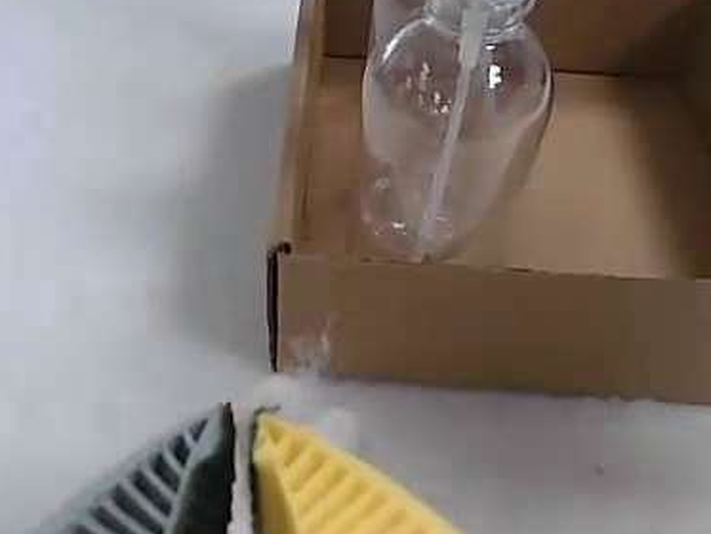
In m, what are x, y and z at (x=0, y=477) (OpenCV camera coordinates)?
(-0.092, 0.055, 0.219)

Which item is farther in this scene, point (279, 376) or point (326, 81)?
point (326, 81)

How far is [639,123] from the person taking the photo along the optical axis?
334mm

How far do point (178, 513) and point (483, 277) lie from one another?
12.2cm

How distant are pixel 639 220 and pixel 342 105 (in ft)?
0.384

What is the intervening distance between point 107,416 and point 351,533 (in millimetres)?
148

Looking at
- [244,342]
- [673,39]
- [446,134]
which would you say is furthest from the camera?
[673,39]

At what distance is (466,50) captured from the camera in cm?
17.9

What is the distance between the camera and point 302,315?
0.730 ft

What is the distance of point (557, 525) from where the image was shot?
22.2 cm

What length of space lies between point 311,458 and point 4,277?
184mm

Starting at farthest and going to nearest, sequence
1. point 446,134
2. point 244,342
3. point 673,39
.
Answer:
point 673,39, point 244,342, point 446,134

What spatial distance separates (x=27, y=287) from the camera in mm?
265

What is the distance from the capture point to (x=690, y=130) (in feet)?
1.093

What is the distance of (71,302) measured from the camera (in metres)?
0.262

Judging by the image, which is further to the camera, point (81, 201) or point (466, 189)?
point (81, 201)

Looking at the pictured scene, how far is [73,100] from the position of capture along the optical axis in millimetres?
333

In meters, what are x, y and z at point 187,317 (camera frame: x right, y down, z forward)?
(-0.051, 0.016, 0.261)

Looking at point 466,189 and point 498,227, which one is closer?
point 466,189

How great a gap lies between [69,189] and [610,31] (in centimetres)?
21.3

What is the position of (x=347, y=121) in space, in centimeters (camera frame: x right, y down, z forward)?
(-0.3, -5.6, 32.9)

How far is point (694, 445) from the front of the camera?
0.242 m
